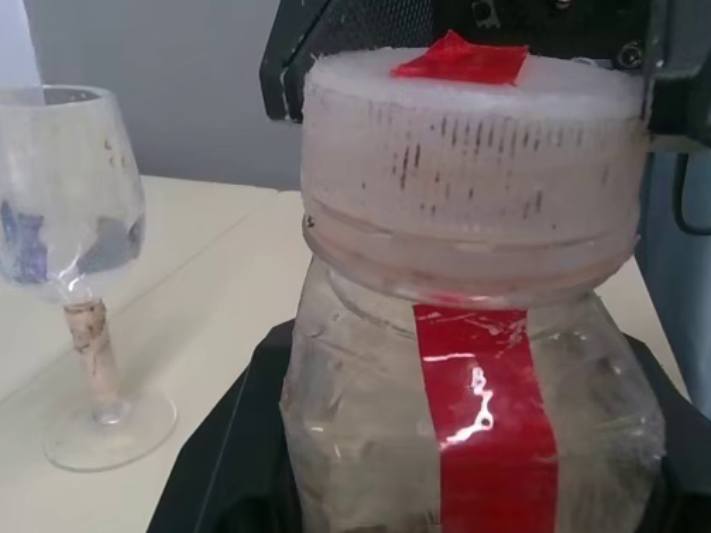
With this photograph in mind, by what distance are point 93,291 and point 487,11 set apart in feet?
0.649

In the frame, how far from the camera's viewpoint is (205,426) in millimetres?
69

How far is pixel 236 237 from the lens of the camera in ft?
1.702

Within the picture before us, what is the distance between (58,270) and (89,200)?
0.031m

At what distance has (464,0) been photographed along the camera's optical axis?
11.2 cm

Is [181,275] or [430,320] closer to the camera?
[430,320]

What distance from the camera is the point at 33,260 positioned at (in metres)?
0.221

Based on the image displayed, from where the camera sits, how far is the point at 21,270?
22.3cm

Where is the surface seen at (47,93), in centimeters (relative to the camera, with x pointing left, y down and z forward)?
(11.9, -6.7, 22.4)

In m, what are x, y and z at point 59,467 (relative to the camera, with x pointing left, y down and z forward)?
(0.141, 0.096, 0.272)

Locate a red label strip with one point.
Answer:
[481,474]

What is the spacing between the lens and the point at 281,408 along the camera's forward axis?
6.5cm

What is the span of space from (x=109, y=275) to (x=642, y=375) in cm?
22.3

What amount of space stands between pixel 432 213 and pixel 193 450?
0.127 ft

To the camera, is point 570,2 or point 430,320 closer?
point 430,320

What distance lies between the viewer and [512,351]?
0.059 m

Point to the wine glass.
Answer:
(44,185)

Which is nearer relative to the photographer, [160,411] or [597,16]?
[597,16]

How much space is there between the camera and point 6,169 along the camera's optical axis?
0.206 meters
